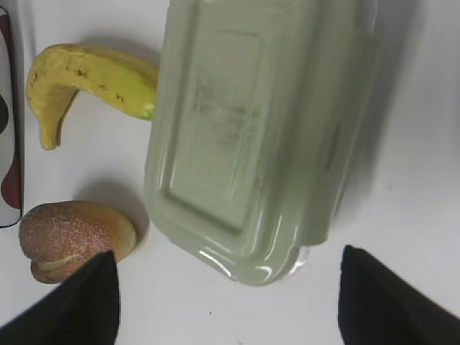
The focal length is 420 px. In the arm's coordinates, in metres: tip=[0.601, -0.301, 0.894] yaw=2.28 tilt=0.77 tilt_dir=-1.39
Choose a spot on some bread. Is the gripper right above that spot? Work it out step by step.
Bread: at (62, 234)
Going straight down, the gripper lands at: (366, 227)
Error right in the image ≈ -0.205 m
Error up in the image ≈ -0.019 m
Image right, in the arm's axes = (cos(yaw), sin(yaw)) = (cos(2.28), sin(2.28)) = (-0.651, 0.759)
Image up, in the arm's axes = (-sin(yaw), cos(yaw)) = (-0.759, -0.651)
Move = error right · image right + error up · image up = -0.205 · (-0.651, 0.759) + (-0.019) · (-0.759, -0.651) = (0.148, -0.143) m
New position = tip + move = (0.601, -0.301) + (0.148, -0.143) = (0.749, -0.444) m
Length of the move = √(0.148² + (-0.143)²) = 0.206 m
Lined up (within 0.02 m)? 0.206 ≥ 0.02, so no
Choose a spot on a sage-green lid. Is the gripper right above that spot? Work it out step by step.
Sage-green lid: at (267, 81)
Going straight down, the gripper lands at: (366, 227)
Error right in the image ≈ -0.021 m
Error up in the image ≈ 0.065 m
Image right, in the arm's axes = (cos(yaw), sin(yaw)) = (cos(2.28), sin(2.28)) = (-0.651, 0.759)
Image up, in the arm's axes = (-sin(yaw), cos(yaw)) = (-0.759, -0.651)
Move = error right · image right + error up · image up = -0.021 · (-0.651, 0.759) + 0.065 · (-0.759, -0.651) = (-0.036, -0.058) m
New position = tip + move = (0.601, -0.301) + (-0.036, -0.058) = (0.565, -0.359) m
Length of the move = √((-0.036)² + (-0.058)²) = 0.068 m
Lined up (within 0.02 m)? 0.068 ≥ 0.02, so no
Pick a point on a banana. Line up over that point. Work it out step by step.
Banana: at (64, 70)
Going straight down, the gripper lands at: (366, 227)
Error right in the image ≈ -0.219 m
Error up in the image ≈ 0.101 m
Image right, in the arm's axes = (cos(yaw), sin(yaw)) = (cos(2.28), sin(2.28)) = (-0.651, 0.759)
Image up, in the arm's axes = (-sin(yaw), cos(yaw)) = (-0.759, -0.651)
Move = error right · image right + error up · image up = -0.219 · (-0.651, 0.759) + 0.101 · (-0.759, -0.651) = (0.066, -0.232) m
New position = tip + move = (0.601, -0.301) + (0.066, -0.232) = (0.667, -0.533) m
Length of the move = √(0.066² + (-0.232)²) = 0.241 m
Lined up before the move (within 0.02 m)? 0.241 ≥ 0.02, so no
